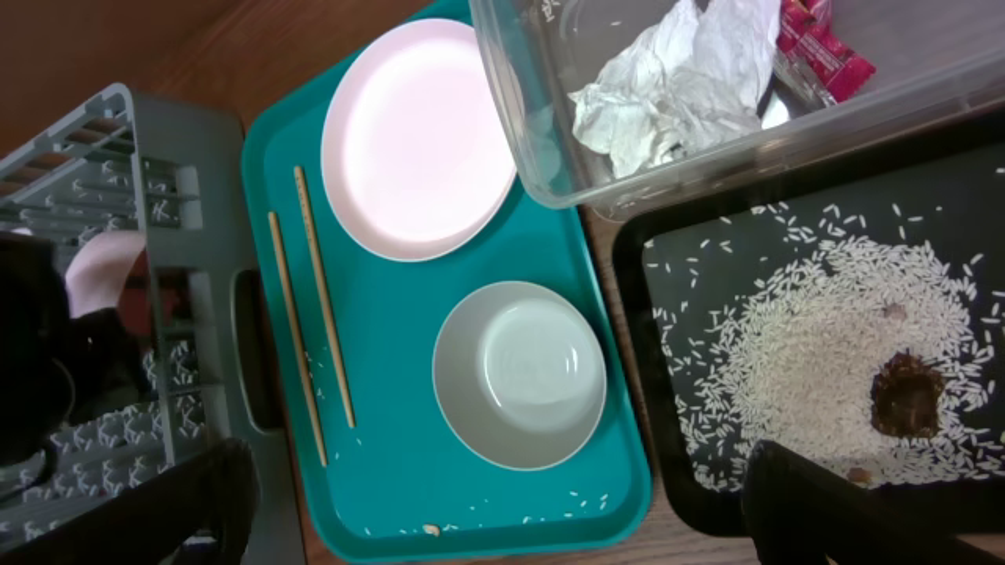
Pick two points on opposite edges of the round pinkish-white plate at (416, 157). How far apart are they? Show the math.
Real span ≈ 18.5 cm
Opposite edges: (377, 39), (443, 255)
Apparent span = sqrt((443 - 377)^2 + (255 - 39)^2) = 226 px
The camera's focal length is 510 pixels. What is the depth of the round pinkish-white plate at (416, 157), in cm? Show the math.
Depth = focal length * real span / apparent span = 510 * 18.5 / 226 = 41.7 cm
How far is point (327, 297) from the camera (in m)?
0.45
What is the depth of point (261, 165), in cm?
49.0
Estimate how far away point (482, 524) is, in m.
0.38
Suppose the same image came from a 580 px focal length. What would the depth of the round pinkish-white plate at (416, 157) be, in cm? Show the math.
Depth = focal length * real span / apparent span = 580 * 18.5 / 226 = 47.5 cm
